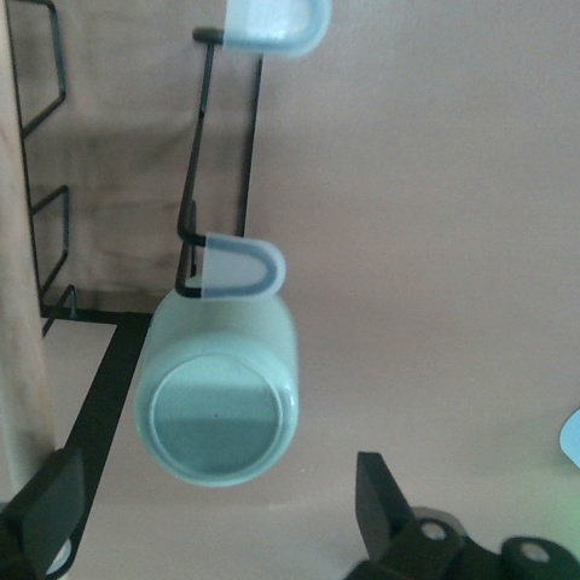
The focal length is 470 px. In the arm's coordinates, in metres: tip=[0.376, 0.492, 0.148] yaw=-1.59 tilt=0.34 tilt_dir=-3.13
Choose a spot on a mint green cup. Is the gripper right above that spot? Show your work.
Mint green cup: pixel (218, 393)
Where the gripper would land: (225, 427)
Offset right in the image ~ -0.002 m
Offset up in the image ~ 0.015 m
Image right, in the arm's axes = (cos(yaw), sin(yaw)) = (cos(-1.59), sin(-1.59)) = (-0.019, -1.000)
Image up, in the arm's axes = (-sin(yaw), cos(yaw)) = (1.000, -0.019)
Move = offset right * image right + offset up * image up = -0.002 * (-0.019, -1.000) + 0.015 * (1.000, -0.019) = (0.015, 0.002) m
New position = tip + move = (0.376, 0.492) + (0.015, 0.002) = (0.391, 0.494) m
Distance to move = sqrt(0.015**2 + 0.002**2) = 0.015 m
Lined up (within 0.02 m)? 0.015 < 0.02, so yes
